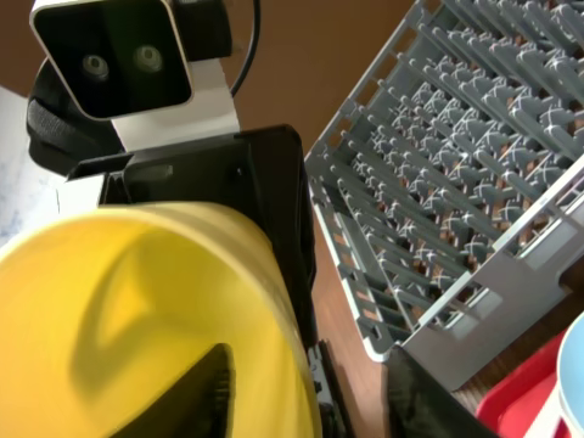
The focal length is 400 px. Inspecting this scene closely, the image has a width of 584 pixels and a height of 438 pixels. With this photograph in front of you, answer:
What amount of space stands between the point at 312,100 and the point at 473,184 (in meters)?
0.38

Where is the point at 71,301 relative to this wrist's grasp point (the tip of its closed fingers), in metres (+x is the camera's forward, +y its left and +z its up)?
(0.014, 0.063, 0.012)

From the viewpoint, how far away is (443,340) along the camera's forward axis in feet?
1.21

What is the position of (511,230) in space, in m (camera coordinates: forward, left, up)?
(0.315, -0.180, -0.009)

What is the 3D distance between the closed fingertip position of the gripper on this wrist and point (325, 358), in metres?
0.57

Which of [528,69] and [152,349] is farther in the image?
[528,69]

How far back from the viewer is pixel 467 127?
531 millimetres

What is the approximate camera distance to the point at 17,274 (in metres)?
0.09

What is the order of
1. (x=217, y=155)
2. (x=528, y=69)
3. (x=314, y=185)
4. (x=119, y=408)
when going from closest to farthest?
(x=119, y=408)
(x=217, y=155)
(x=528, y=69)
(x=314, y=185)

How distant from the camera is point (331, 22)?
704 millimetres

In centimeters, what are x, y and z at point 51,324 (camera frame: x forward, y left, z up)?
(10.5, 6.3, -2.7)

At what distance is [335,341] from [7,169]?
3.01 metres

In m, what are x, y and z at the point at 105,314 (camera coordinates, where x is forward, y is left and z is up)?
(0.121, 0.056, -0.029)

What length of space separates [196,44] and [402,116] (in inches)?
22.31

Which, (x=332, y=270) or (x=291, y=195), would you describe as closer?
(x=291, y=195)

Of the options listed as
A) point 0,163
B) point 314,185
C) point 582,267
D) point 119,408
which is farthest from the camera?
point 0,163

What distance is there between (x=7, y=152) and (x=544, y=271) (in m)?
3.28

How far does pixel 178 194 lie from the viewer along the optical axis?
6.45 inches

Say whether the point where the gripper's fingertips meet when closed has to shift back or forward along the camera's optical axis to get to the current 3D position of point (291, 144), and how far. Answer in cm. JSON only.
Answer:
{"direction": "forward", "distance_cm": 6.3}

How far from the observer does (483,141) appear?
0.49 meters

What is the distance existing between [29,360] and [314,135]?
0.74 m

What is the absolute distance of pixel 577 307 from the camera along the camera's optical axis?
33.9 centimetres

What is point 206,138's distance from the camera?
0.17 m

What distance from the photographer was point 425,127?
61.9 centimetres

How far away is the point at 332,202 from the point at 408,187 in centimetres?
13.4

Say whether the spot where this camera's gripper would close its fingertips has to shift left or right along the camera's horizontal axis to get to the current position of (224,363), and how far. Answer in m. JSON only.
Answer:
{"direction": "left", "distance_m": 0.018}

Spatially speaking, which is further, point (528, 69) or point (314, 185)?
point (314, 185)
